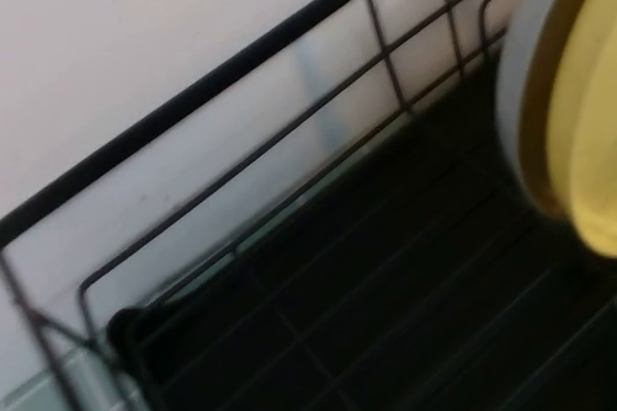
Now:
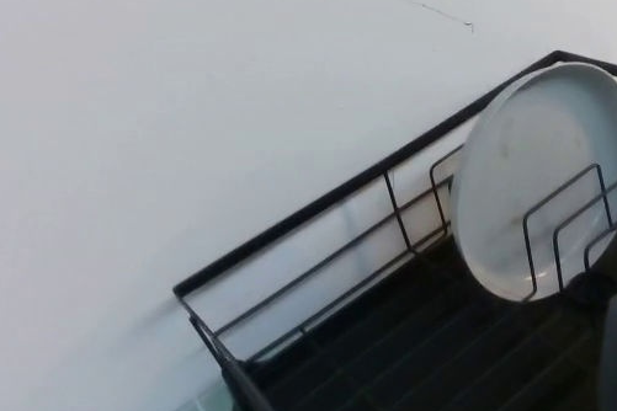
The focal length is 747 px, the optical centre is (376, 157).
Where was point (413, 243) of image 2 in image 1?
[409, 97]
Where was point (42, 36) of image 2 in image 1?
out of view
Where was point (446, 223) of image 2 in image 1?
[463, 60]
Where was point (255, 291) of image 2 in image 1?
[160, 191]
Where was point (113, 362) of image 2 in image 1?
out of view
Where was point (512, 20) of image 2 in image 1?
out of view
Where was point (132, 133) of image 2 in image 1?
out of view
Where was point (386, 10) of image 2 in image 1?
out of view
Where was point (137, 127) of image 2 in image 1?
out of view
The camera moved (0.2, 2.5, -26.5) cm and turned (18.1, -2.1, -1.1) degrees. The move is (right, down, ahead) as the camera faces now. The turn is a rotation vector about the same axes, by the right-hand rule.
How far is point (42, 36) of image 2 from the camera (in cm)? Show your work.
In image 1: out of view, so can't triangulate
Estimated depth: about 47.2 cm
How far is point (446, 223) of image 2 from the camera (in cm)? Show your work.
In image 1: (463, 60)
Lens distortion: small
Corrected for the turn = (463, 60) rotated by (-18.1, 2.1, 1.1) degrees = (492, 300)
Shift in y = 300 - 223 = 77 px
Pixels from centre = 300 - 157 = 143 px
Depth = (focal length * move down - pixels from centre * move ahead) / shift = (747 * 2.5 - 143 * (-26.5)) / 77 = (1867.5 - (-3789.5)) / 77 = 5657 / 77 = 73.5 cm
